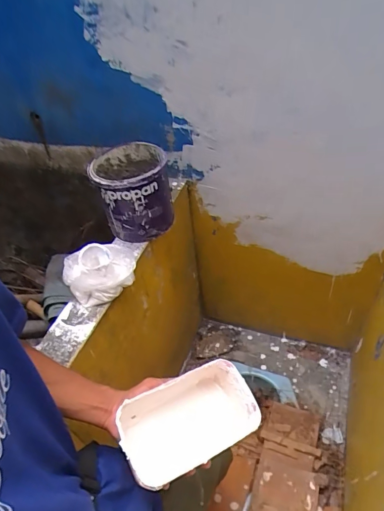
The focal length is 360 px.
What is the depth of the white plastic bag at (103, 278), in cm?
79.7
